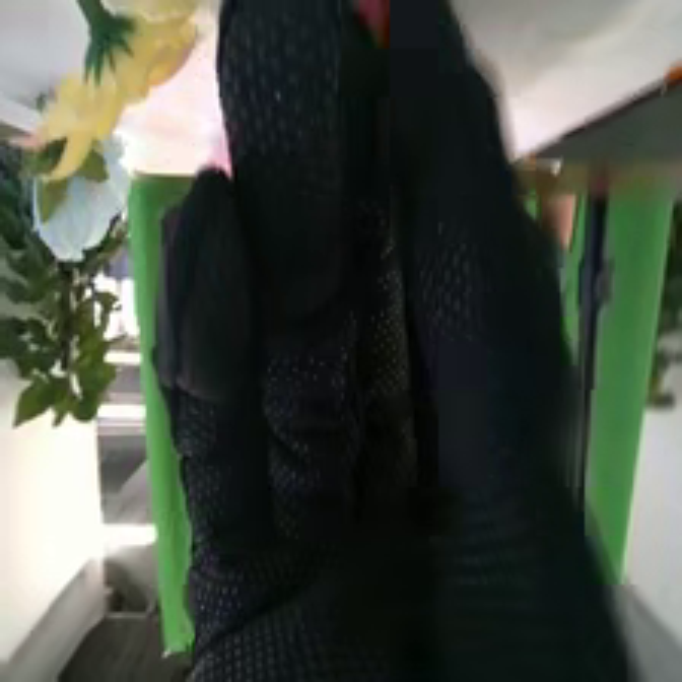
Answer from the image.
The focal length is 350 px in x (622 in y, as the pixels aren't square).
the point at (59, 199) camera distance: 15 centimeters
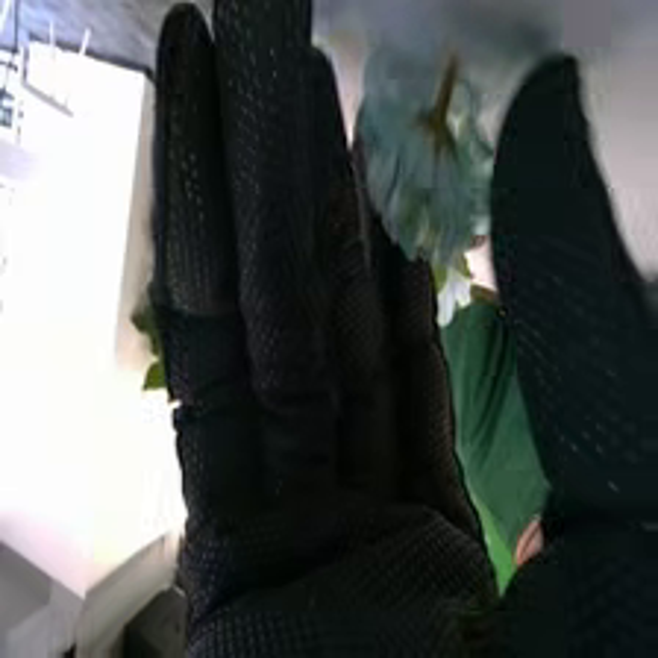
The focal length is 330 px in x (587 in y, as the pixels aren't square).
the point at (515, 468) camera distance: 72 centimeters
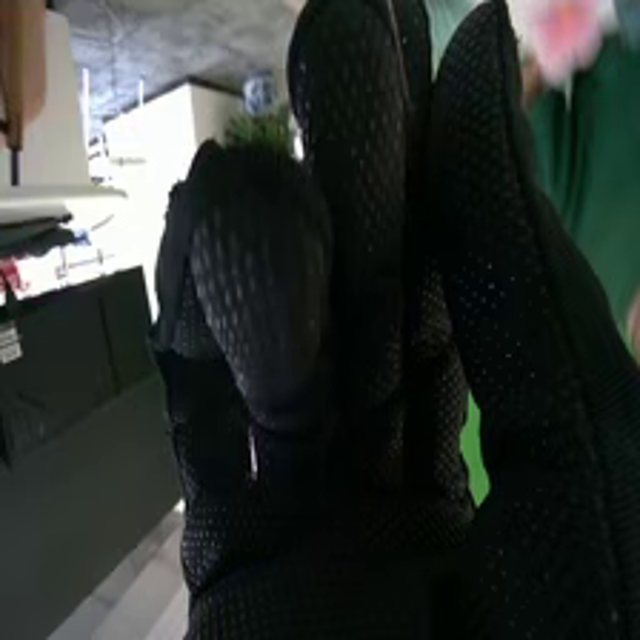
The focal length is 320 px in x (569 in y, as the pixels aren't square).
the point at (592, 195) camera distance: 67 centimeters
